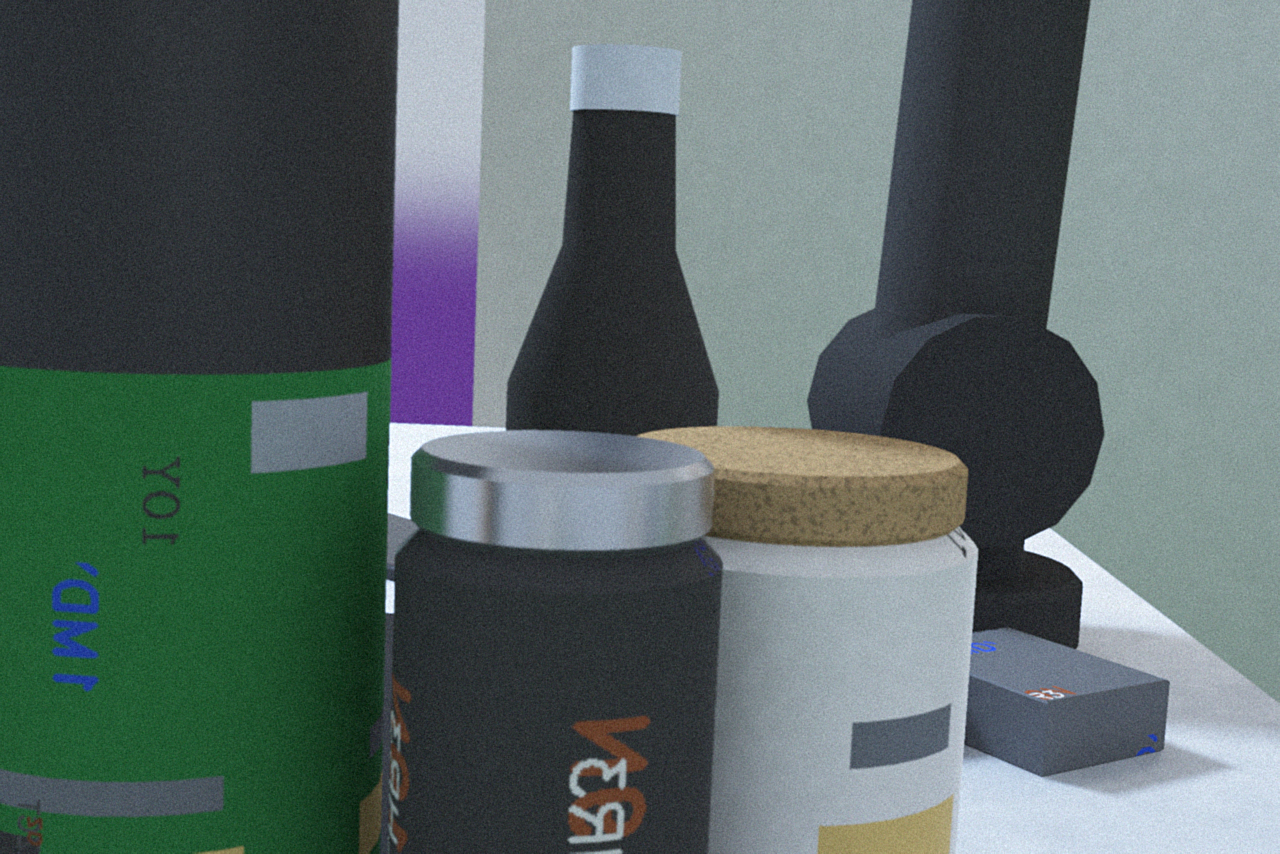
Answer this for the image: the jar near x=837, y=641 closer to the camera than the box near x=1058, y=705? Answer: yep
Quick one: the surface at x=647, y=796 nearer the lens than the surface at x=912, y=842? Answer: yep
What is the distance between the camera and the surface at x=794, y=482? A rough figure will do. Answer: Around 324 mm.
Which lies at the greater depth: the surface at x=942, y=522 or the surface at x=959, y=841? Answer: My answer is the surface at x=959, y=841.
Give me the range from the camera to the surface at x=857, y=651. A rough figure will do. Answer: 326 mm, roughly.
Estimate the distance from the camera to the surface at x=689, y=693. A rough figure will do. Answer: 285 mm.
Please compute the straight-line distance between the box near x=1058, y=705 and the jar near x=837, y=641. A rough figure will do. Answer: Best guess: 253 mm.
